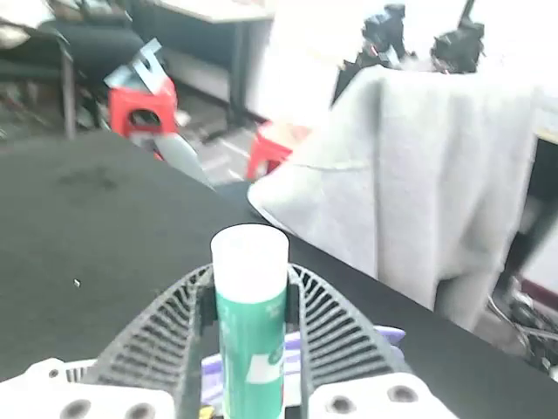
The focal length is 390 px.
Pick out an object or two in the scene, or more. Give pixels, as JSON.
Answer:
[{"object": "green glue stick", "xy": [250, 335]}]

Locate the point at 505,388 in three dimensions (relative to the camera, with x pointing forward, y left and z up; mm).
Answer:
(412, -242, -191)

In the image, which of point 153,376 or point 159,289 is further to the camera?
point 159,289

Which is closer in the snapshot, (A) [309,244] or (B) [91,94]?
(A) [309,244]

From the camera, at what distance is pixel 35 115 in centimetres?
204.1

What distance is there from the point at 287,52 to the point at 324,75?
278 mm

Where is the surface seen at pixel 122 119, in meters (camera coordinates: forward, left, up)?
(1.580, 0.603, 0.344)

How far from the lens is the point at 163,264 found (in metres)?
0.48

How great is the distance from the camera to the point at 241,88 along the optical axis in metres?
2.50

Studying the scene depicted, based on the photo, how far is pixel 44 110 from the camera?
2097 millimetres

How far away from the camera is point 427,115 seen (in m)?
0.47

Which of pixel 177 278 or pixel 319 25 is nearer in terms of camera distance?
pixel 177 278

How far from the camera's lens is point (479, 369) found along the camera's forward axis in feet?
1.40

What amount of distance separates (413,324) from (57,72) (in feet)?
6.14

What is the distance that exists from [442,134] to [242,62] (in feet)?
6.99

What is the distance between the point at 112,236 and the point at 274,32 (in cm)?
207.6

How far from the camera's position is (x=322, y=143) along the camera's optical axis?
50.8 centimetres

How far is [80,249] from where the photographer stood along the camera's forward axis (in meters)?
0.48
